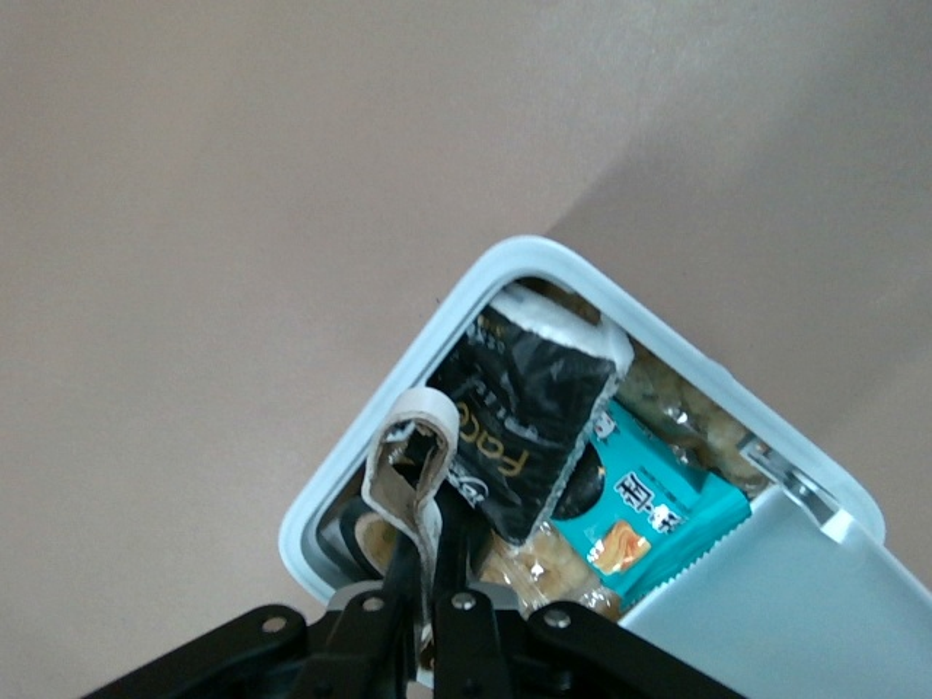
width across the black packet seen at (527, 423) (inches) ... 2.1
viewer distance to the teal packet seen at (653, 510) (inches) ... 7.5
